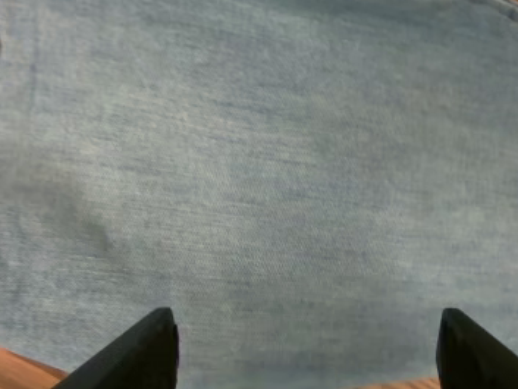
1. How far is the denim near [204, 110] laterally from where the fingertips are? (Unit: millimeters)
left by 49
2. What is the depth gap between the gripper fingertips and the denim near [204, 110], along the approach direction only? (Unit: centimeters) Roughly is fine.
14
